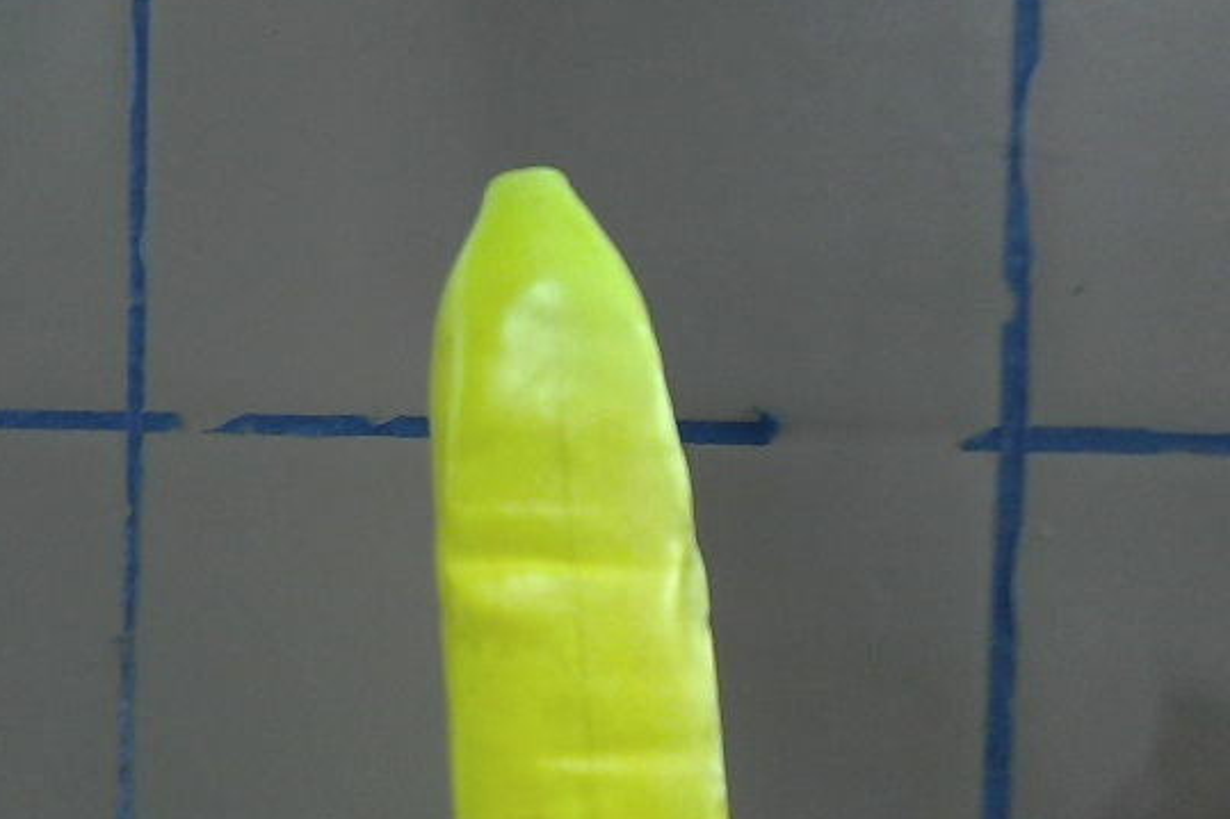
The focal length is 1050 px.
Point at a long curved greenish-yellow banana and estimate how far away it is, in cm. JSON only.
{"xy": [573, 585], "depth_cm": 12.1}
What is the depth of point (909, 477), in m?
0.418
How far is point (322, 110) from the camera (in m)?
0.492
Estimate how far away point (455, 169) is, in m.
0.473
